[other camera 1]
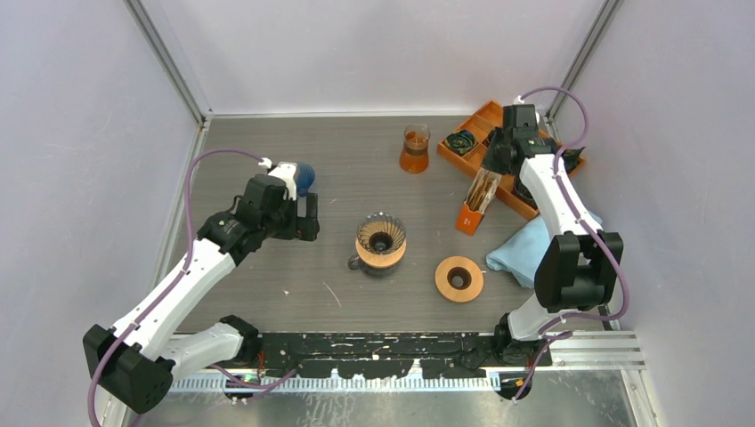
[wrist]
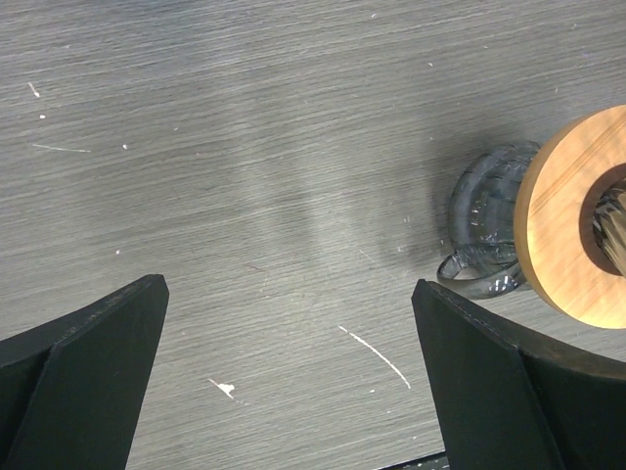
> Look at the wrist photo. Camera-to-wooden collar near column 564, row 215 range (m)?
Somewhere near 0.224 m.
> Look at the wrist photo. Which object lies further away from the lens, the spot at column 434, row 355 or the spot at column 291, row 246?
The spot at column 291, row 246 is the farther one.
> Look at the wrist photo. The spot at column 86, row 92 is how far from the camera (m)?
It's roughly 0.275 m from the lens.
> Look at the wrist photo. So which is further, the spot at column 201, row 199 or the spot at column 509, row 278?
The spot at column 201, row 199 is the farther one.
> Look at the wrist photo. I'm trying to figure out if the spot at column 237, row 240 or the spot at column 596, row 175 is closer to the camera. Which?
That's the spot at column 596, row 175.
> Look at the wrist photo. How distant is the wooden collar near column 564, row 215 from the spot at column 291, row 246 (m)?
About 0.170 m.
